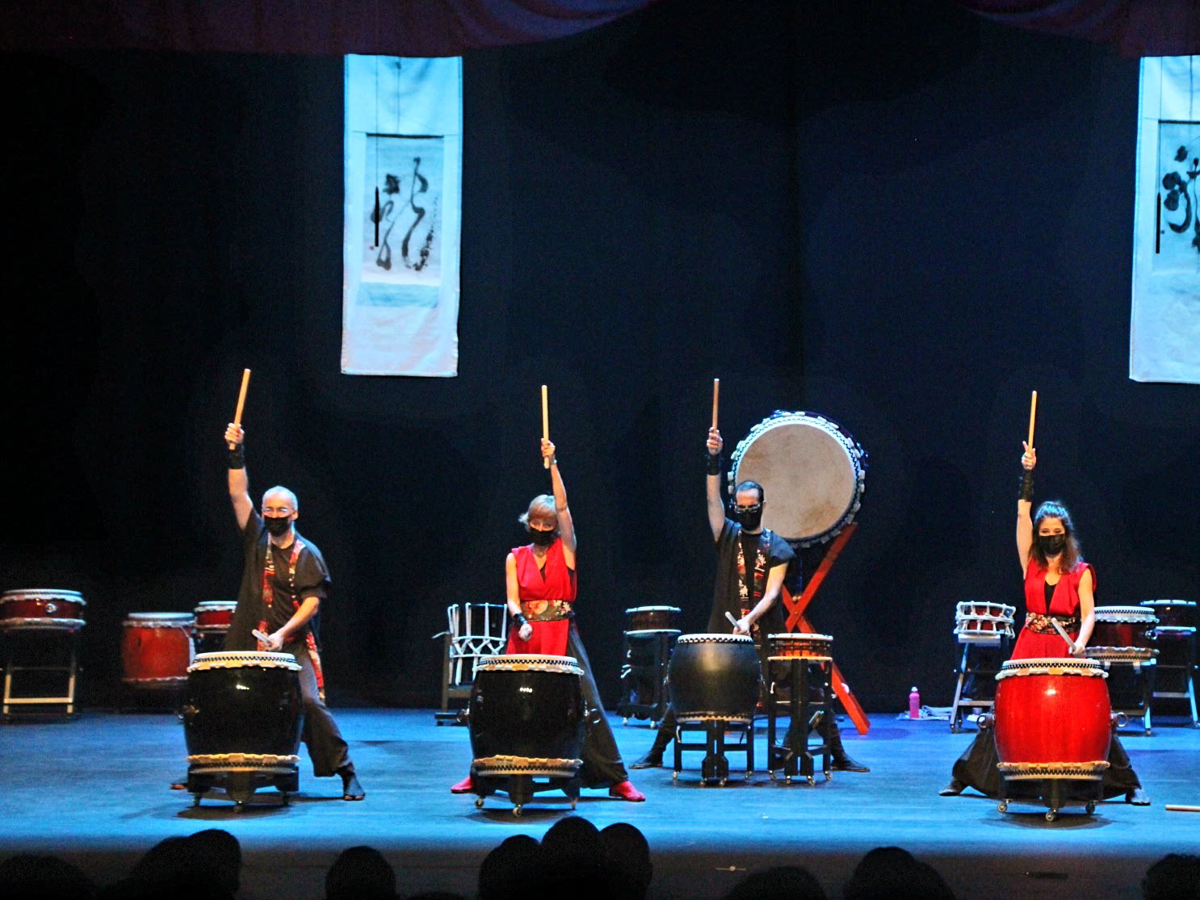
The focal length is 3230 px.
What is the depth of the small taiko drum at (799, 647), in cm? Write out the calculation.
Opposite edges: (767, 646), (830, 648)
Physical size ≈ 26.5 cm
Size in pixels = √((830 - 767)² + (648 - 646)²) = 63 px
Depth = focal length · physical size / size in pixels = 3230 · 26.5 / 63 = 1358.7 cm
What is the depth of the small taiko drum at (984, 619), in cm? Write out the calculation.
Opposite edges: (954, 620), (1013, 620)
Physical size ≈ 33.7 cm
Size in pixels = 1013 - 954 = 59 px
Depth = focal length · physical size / size in pixels = 3230 · 33.7 / 59 = 1844.9 cm
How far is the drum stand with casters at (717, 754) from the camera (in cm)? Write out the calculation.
Opposite edges: (674, 751), (754, 751)
Physical size ≈ 32.7 cm
Size in pixels = 754 - 674 = 80 px
Depth = focal length · physical size / size in pixels = 3230 · 32.7 / 80 = 1320.3 cm
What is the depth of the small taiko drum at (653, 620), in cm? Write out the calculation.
Opposite edges: (625, 618), (680, 618)
Physical size ≈ 30.6 cm
Size in pixels = 680 - 625 = 55 px
Depth = focal length · physical size / size in pixels = 3230 · 30.6 / 55 = 1797.1 cm
